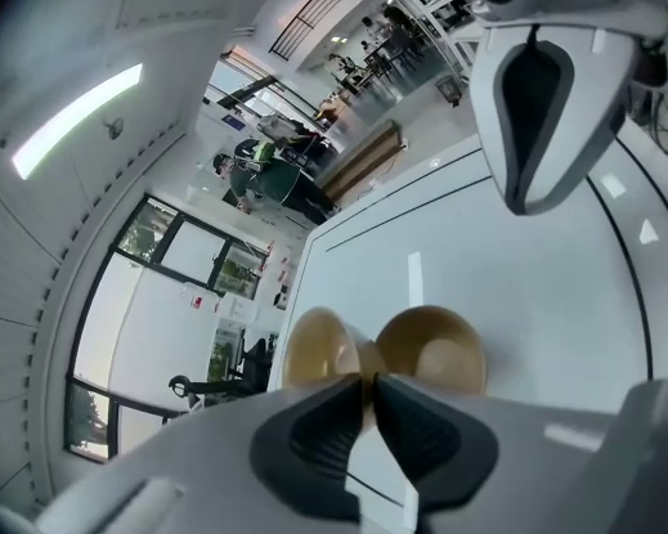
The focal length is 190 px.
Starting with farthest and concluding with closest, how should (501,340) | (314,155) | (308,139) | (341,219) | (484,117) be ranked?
(314,155) > (308,139) > (341,219) > (501,340) > (484,117)

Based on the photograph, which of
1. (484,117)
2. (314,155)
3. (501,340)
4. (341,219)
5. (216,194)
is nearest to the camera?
(484,117)

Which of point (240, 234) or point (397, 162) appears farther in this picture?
point (240, 234)

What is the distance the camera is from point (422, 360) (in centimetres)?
17.7

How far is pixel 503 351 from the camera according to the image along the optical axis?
0.433 feet

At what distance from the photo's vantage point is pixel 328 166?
3.195 metres

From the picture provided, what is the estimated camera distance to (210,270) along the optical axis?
2632 millimetres

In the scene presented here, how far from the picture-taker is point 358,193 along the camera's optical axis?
7.740 ft

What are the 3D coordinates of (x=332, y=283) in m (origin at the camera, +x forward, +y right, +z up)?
(0.431, -0.003, -0.037)

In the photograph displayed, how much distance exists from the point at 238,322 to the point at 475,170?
2.379 meters

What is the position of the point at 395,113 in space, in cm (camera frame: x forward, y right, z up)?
(234.4, 82.6, 227.1)

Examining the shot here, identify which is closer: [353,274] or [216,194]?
[353,274]

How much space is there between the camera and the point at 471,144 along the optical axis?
259 mm

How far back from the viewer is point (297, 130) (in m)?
3.909

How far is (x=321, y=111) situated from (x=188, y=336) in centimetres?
642.2

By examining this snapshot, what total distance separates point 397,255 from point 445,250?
0.282 ft

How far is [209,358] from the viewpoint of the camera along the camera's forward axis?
2254 millimetres

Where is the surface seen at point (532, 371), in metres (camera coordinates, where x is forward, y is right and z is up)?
(0.103, 0.171, -0.092)

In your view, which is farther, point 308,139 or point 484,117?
point 308,139

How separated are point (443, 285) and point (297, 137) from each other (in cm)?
396.5

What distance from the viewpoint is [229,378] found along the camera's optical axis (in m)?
1.794

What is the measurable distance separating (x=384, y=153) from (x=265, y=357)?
8.304 ft

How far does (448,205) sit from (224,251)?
10.450 ft
